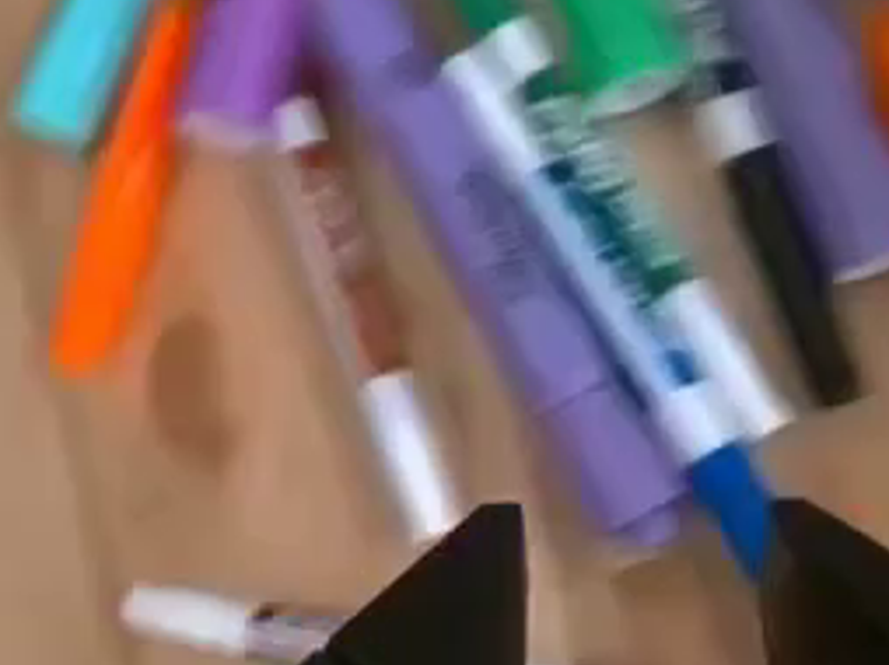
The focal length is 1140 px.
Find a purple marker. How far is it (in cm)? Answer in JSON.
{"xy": [372, 54], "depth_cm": 21.3}
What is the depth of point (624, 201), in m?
0.207
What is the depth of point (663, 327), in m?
0.201
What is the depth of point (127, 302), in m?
0.234
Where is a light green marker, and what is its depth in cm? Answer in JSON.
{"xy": [631, 54], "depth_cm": 20.4}
